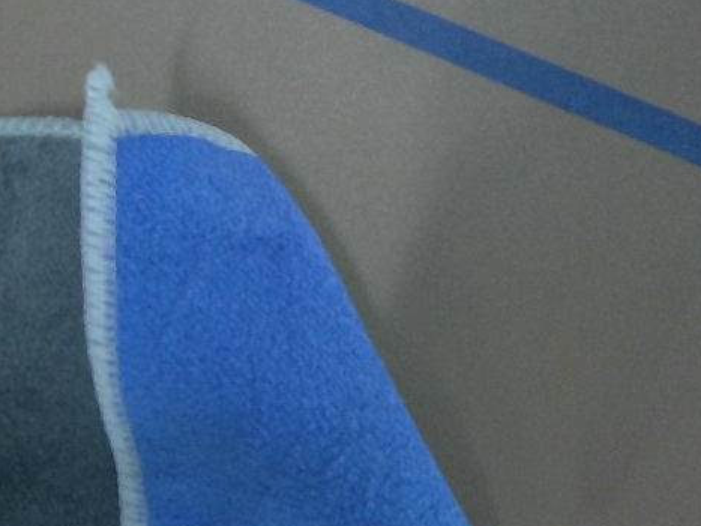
(1) I'm trying to figure out if point (383, 448) or point (473, 81) is closer to the camera. Which?
A) point (383, 448)
B) point (473, 81)
Solution: A) point (383, 448)
(2) I'm trying to figure out if point (203, 184) or point (350, 48) is closer to the camera. Which?
A) point (350, 48)
B) point (203, 184)
Solution: B) point (203, 184)
(3) So how far is point (622, 2) from point (665, 17)?
Solution: 12 mm
(4) What's the distance from my viewpoint to point (665, 17)?
A) 89 mm
B) 186 mm
Solution: B) 186 mm
(5) Please estimate how far point (473, 81) lies from point (350, 48).
A) 50 mm
B) 33 mm
Solution: B) 33 mm
(6) Distance of point (116, 15) from the lens?
A) 80 mm
B) 119 mm
C) 264 mm
D) 178 mm
Solution: D) 178 mm
(7) Distance, point (116, 15) to point (383, 448)?
A) 128 mm
B) 591 mm
C) 214 mm
D) 355 mm
Solution: A) 128 mm
(8) Is the gap between the camera and point (622, 2) smaller than 100 mm?
A) Yes
B) No
Solution: B) No
